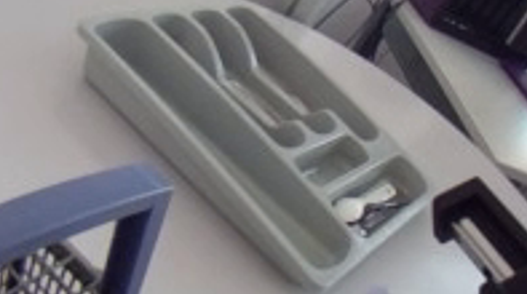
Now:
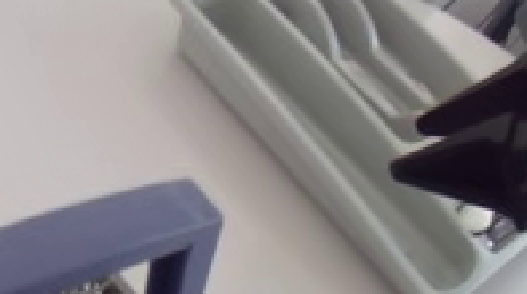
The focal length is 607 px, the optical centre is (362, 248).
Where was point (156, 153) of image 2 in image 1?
[72, 167]
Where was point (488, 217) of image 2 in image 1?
[360, 209]
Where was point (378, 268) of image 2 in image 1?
[267, 256]
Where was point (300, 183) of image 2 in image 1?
[196, 187]
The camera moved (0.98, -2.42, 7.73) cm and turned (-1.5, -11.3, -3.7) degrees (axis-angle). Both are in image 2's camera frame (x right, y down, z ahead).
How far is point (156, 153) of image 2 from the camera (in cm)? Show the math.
In image 1: (72, 167)
Lens distortion: too large to triangulate
Depth ≈ 43.8 cm
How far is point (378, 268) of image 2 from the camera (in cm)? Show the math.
In image 1: (267, 256)
Lens distortion: small
Corrected for the turn = (267, 256) rotated by (1.5, 11.3, 3.7) degrees = (388, 238)
Shift in y = 238 - 268 = -30 px
Pixels from centre = 238 - 248 = -10 px
Depth = (focal length · move down - pixels from centre · move ahead) / shift = (607 · (-2.42) - (-10) · 7.73) / (-30) = (-1468.94 - (-77.3)) / (-30) = -1391.64 / (-30) = 46.4 cm
